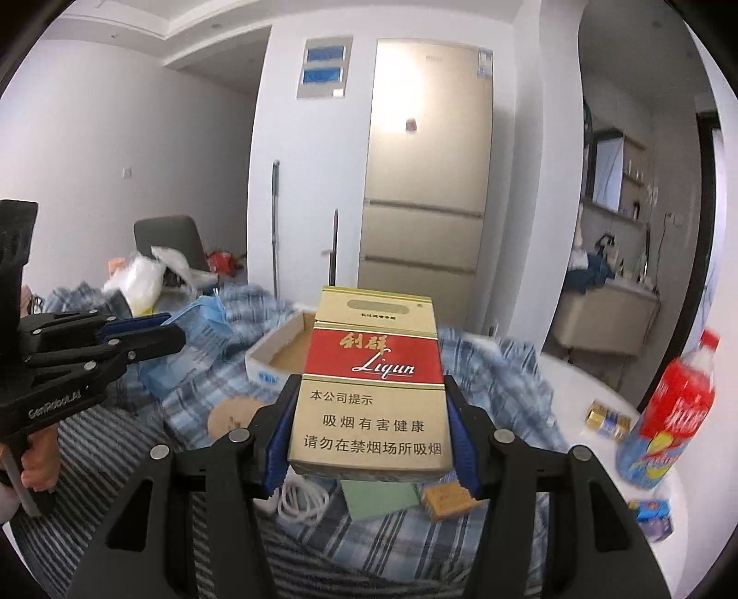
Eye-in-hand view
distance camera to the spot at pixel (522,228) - 1.24 meters
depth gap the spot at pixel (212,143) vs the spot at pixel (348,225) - 0.83 meters
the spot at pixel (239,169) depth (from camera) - 3.11 meters
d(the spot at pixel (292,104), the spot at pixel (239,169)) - 2.10 meters
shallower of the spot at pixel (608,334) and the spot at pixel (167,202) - The spot at pixel (608,334)
